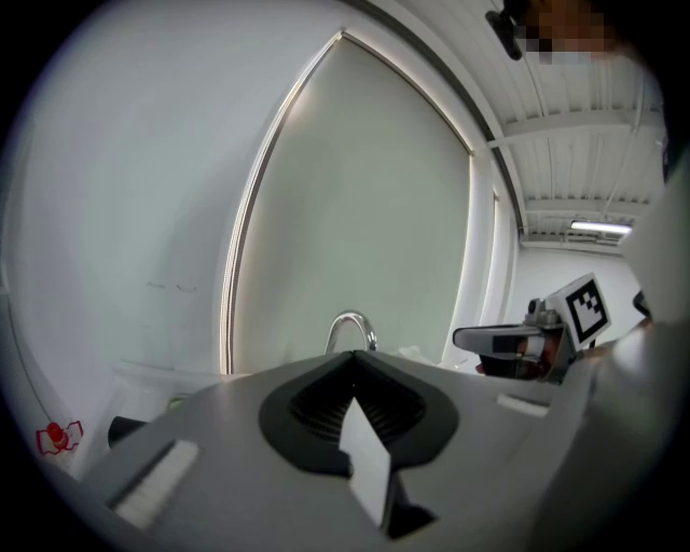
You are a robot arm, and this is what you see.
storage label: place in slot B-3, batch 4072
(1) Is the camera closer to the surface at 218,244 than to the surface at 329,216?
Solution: yep
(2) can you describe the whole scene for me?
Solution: it's a bright white room seen through a fisheye lens, with a large pale greenish panel like a covered window and a curved chrome faucet in front of it. a grey and black gripper body fills the bottom, and a black and white square marker sits on some equipment at the right. there's a white beamed ceiling with a light at the upper right, and a small red object at the lower left.
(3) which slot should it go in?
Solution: it should go in slot B-3.
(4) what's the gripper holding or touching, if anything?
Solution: nothing that can be clearly seen
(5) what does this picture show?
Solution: a fisheye view from a gripper camera, looking past the gripper's grey body toward a curved metal faucet and a pale window or panel on a white wall.
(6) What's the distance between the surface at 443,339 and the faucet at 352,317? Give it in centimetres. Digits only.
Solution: 124.3
